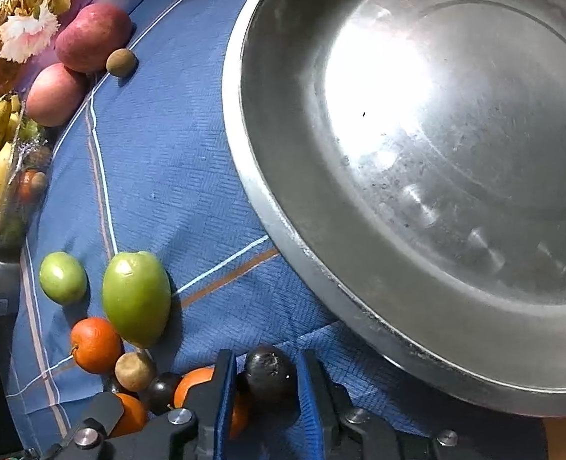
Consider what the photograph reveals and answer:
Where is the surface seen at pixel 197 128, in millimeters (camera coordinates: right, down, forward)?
(-46, -57, 158)

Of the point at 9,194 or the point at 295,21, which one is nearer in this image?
the point at 295,21

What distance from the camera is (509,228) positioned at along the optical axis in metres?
0.09

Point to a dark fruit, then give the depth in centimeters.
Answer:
[270, 374], 11.4 centimeters

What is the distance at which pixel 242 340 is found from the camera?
0.13 meters

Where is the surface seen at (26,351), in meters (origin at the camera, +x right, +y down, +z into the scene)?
(-0.355, 0.152, 0.287)

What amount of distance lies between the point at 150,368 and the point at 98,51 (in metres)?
0.27

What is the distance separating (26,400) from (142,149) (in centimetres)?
45.4

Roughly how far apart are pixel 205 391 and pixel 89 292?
170 mm

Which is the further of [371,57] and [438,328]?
[371,57]

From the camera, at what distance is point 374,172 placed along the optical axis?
4.52 inches

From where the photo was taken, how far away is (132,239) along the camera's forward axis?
0.18 meters

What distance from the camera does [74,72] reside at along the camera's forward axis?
22.9 cm

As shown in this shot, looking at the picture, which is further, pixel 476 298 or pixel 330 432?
pixel 476 298

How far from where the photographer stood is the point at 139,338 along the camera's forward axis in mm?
139

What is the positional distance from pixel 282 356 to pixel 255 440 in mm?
51

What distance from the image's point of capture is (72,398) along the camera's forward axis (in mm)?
211

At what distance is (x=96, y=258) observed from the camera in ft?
0.65
